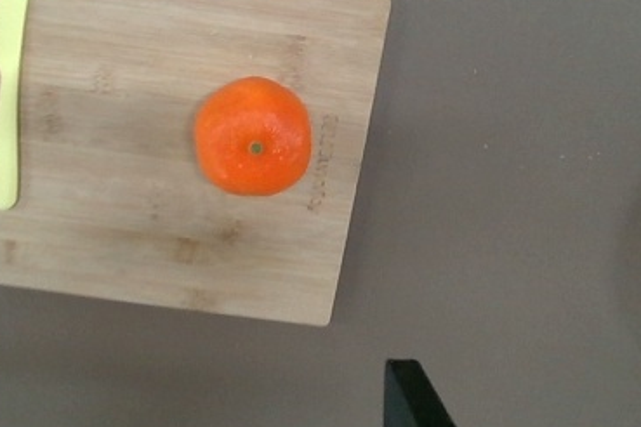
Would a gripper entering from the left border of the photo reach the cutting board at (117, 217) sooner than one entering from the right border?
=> yes
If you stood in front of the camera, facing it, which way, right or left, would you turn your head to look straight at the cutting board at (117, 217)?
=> right
